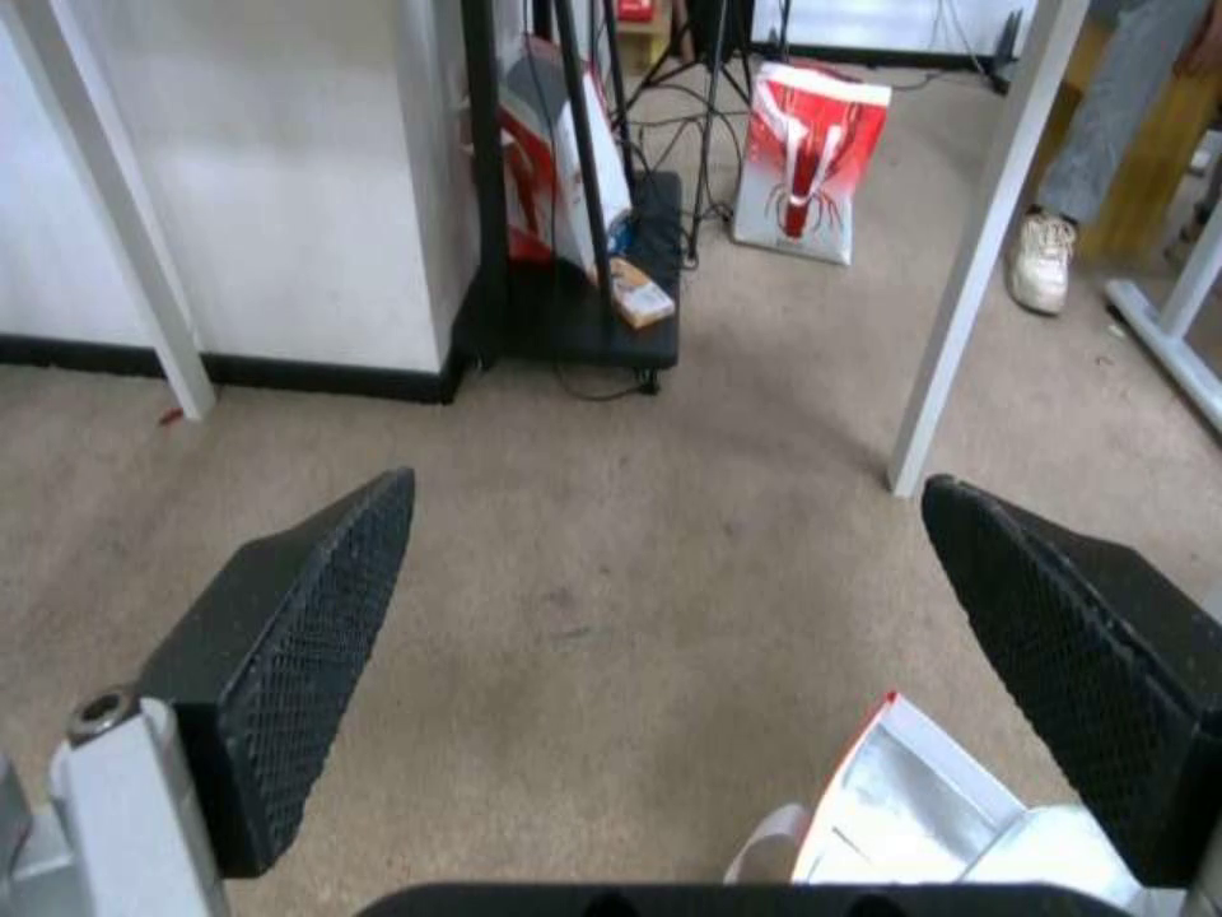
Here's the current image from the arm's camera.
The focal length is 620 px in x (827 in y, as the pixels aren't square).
Planning a pinch grasp on the bag seen at <816, 119>: how wide is it?
Answer: 10.2 inches
Need depth of the bag seen at <816, 119> from the camera.
Answer: 52.3 inches
Estimate the distance from the camera to the white table leg seen at <918, 418>.
Answer: 36.0 inches
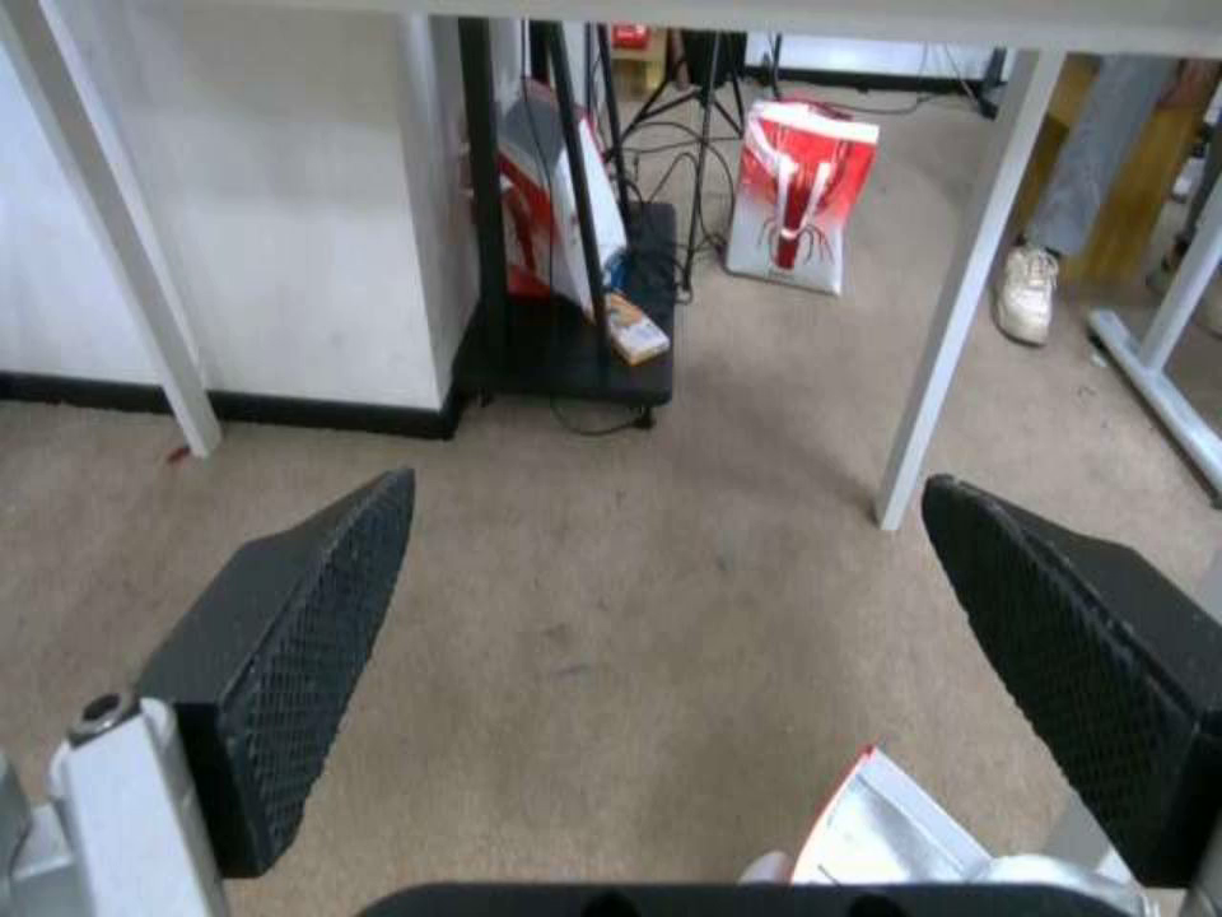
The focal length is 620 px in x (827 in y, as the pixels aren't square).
Need depth of the bag seen at <803, 167> from the camera.
Answer: 53.9 inches
Estimate the distance from the camera to the white table leg seen at <49, 61>.
Answer: 30.2 inches
